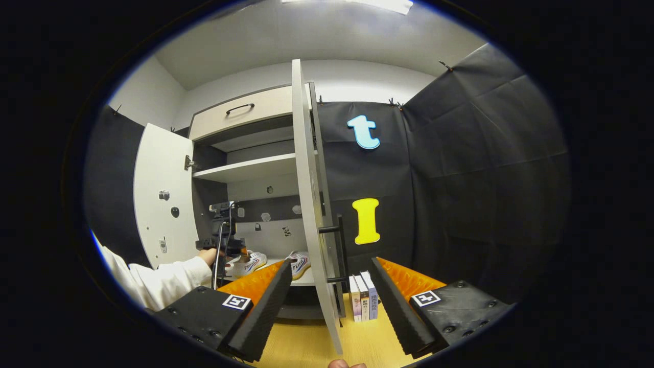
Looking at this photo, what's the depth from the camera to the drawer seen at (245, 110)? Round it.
The drawer seen at (245, 110) sits about 47 centimeters away.
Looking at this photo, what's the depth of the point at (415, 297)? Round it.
The point at (415, 297) sits about 6 centimeters away.
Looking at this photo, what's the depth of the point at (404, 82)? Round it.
The point at (404, 82) sits about 117 centimeters away.
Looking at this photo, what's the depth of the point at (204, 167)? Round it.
The point at (204, 167) sits about 55 centimeters away.
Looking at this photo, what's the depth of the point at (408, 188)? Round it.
The point at (408, 188) sits about 101 centimeters away.
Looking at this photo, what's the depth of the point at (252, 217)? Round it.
The point at (252, 217) sits about 73 centimeters away.
